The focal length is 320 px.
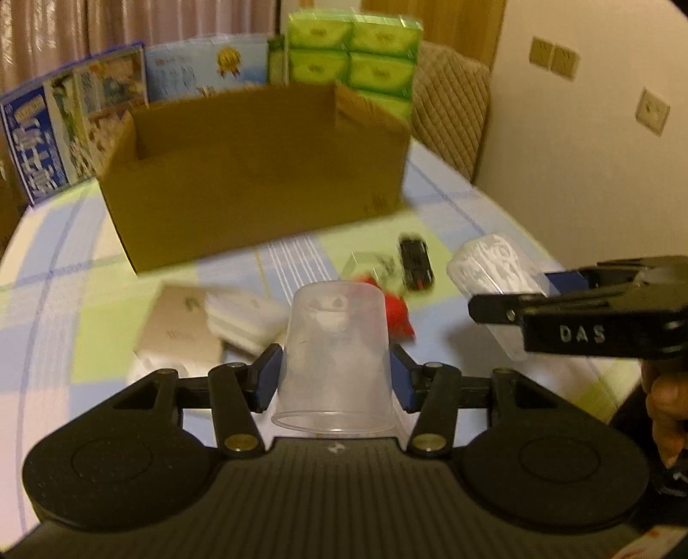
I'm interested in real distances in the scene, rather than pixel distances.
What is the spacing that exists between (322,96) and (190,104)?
208 mm

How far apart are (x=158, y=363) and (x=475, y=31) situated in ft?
3.58

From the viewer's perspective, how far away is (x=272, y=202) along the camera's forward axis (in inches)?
12.76

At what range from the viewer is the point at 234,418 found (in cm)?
6.9

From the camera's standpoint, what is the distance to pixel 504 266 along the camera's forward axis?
0.20 meters

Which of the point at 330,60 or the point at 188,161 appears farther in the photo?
the point at 330,60

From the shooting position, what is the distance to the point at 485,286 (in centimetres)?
20.1

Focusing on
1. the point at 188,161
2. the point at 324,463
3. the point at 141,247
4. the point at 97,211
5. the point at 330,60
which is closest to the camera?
the point at 324,463

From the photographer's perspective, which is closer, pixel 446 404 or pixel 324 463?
pixel 324 463

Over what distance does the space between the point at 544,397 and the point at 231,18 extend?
1.58 m

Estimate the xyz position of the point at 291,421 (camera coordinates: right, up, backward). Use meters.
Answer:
(-0.018, -0.060, -0.120)

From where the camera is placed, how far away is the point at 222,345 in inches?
10.18

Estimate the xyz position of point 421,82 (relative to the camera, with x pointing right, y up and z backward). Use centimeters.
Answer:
(22.7, 50.6, -72.6)

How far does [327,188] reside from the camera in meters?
0.34

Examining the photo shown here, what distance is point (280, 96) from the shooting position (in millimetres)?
433

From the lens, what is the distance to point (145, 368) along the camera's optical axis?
0.23 m

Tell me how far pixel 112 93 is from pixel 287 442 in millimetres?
588

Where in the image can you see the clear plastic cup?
(336, 366)

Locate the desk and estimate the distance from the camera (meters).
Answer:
[65, 267], 0.306 meters
